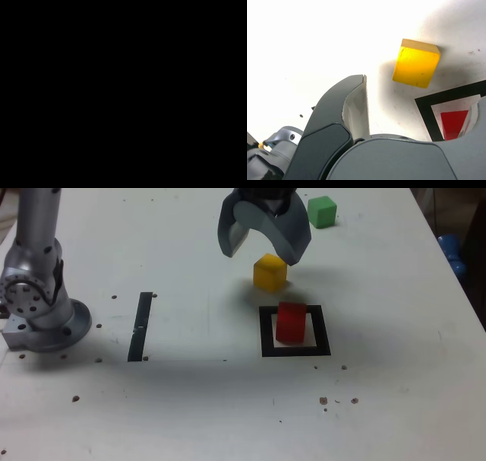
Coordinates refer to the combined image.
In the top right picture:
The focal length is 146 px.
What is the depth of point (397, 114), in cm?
23.9
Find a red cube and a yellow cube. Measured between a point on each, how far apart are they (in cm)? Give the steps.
Red cube: at (453, 124), depth ≈ 19.1 cm
Yellow cube: at (416, 62), depth ≈ 15.0 cm
Offset across the image ≈ 9.8 cm
Depth offset = 19.1 - 15.0 = 4.1 cm
Distance = sqrt(offset across the image^2 + depth offset^2) = sqrt(9.8^2 + 4.1^2) = 10.6 cm
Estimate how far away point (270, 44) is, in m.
0.243
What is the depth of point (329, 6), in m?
0.187
